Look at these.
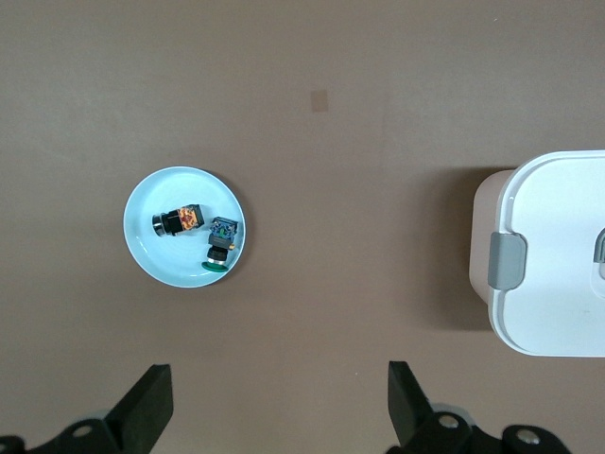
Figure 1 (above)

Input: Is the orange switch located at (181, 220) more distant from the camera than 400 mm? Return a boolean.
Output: true
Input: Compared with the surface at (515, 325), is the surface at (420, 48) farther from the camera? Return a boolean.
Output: true
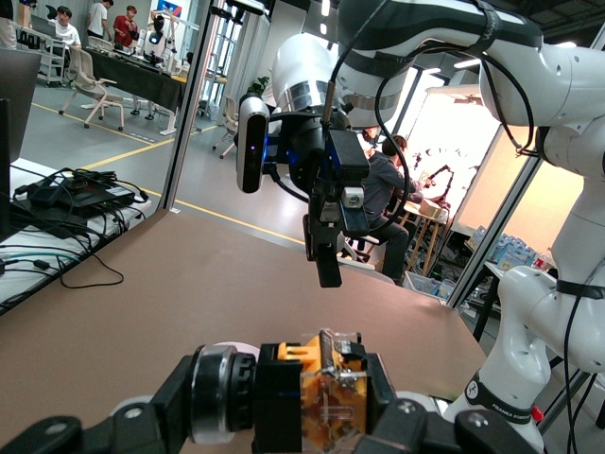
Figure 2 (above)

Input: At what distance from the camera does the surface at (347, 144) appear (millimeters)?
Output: 376
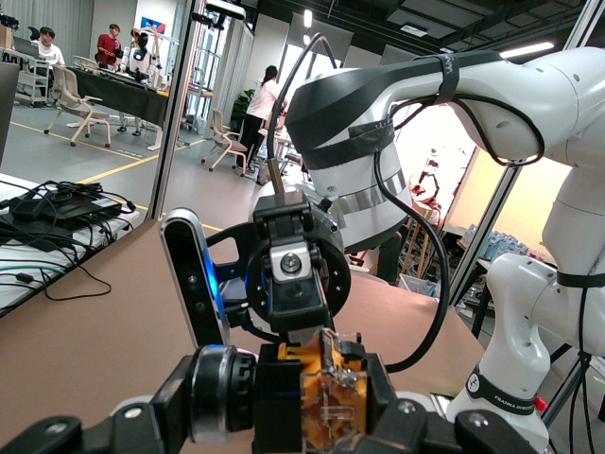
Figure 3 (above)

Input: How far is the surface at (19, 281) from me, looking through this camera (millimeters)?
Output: 809
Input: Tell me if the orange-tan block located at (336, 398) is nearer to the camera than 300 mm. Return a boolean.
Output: true
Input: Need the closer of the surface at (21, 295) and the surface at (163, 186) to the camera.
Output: surface at (21, 295)
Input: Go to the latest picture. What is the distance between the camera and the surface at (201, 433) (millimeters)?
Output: 125
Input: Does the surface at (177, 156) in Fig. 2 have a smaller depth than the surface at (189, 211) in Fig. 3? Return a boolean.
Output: false
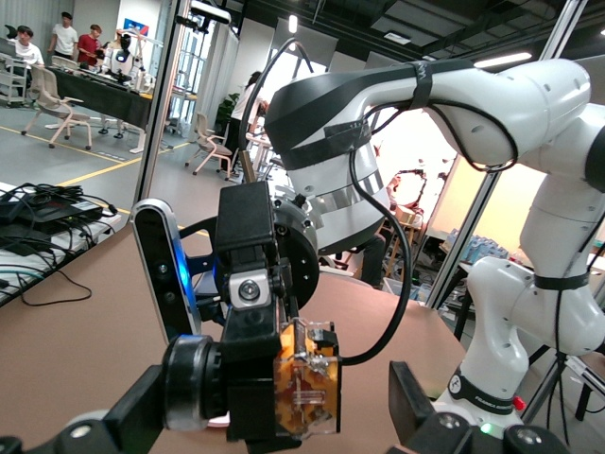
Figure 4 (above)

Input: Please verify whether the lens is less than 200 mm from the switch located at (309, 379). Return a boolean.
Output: true
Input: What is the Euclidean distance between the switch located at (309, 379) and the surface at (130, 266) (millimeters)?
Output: 1042
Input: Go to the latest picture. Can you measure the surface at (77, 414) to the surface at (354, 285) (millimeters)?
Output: 1059
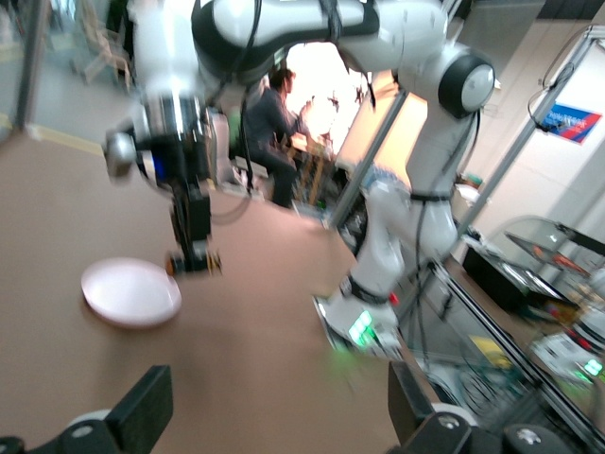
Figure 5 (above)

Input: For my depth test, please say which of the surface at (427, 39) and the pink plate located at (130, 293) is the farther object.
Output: pink plate located at (130, 293)
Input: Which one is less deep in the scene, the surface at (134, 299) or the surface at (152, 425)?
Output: surface at (152, 425)
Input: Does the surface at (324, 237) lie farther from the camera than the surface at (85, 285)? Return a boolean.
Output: true
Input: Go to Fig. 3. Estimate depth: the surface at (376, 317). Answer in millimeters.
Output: 1182
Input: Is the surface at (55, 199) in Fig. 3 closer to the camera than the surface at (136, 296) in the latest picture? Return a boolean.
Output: false
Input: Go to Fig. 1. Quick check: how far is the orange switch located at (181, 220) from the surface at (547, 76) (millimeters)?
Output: 558
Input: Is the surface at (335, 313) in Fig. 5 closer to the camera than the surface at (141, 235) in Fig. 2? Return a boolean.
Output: true
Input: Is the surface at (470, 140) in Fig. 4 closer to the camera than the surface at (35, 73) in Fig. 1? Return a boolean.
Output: true
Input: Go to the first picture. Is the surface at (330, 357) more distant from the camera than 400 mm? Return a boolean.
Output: true
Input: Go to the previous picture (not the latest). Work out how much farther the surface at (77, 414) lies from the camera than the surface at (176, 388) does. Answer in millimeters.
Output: 438
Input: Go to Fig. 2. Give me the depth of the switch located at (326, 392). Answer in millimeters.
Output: 126
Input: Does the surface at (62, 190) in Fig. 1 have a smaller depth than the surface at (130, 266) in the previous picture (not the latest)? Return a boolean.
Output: true
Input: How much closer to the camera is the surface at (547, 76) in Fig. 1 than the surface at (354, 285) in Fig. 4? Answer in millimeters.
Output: 963
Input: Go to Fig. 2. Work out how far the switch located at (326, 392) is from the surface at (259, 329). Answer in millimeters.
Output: 830
